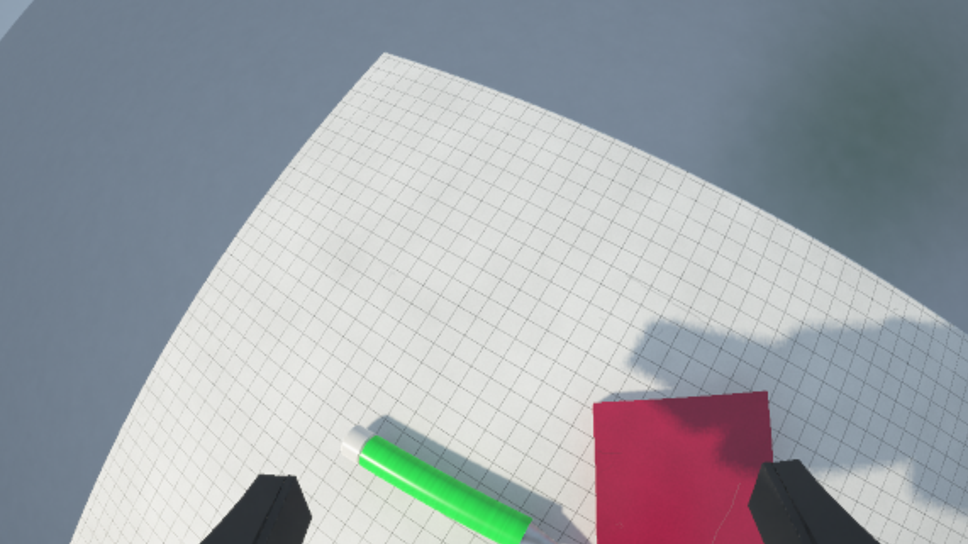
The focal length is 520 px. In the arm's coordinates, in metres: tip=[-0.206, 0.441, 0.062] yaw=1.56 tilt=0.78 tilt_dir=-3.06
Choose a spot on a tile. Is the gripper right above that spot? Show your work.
Tile: at (678, 487)
Where the gripper would land if it went straight down: (551, 488)
Gap right in the image ~ 0.046 m
Gap up in the image ~ -0.003 m
Image right, in the arm's axes = (cos(yaw), sin(yaw)) = (cos(1.56), sin(1.56)) = (0.011, 1.000)
Image up, in the arm's axes = (-sin(yaw), cos(yaw)) = (-1.000, 0.011)
Move = gap right * image right + gap up * image up = 0.046 * (0.011, 1.000) + (-0.003) * (-1.000, 0.011) = (0.004, 0.046) m
New position = tip + move = (-0.206, 0.441) + (0.004, 0.046) = (-0.202, 0.487) m
Distance to move = sqrt(0.004**2 + 0.046**2) = 0.046 m
Lined up (within 0.02 m)? 0.046 >= 0.02, so no
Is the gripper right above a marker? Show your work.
Marker: at (448, 494)
Where the gripper would land if it went straight down: (551, 488)
Gap right in the image ~ -0.035 m
Gap up in the image ~ -0.001 m
Image right, in the arm's axes = (cos(yaw), sin(yaw)) = (cos(1.56), sin(1.56)) = (0.011, 1.000)
Image up, in the arm's axes = (-sin(yaw), cos(yaw)) = (-1.000, 0.011)
Move = gap right * image right + gap up * image up = -0.035 * (0.011, 1.000) + (-0.001) * (-1.000, 0.011) = (0.001, -0.035) m
New position = tip + move = (-0.206, 0.441) + (0.001, -0.035) = (-0.205, 0.406) m
Distance to move = sqrt(0.001**2 + (-0.035)**2) = 0.035 m
Lined up (within 0.02 m)? 0.035 >= 0.02, so no
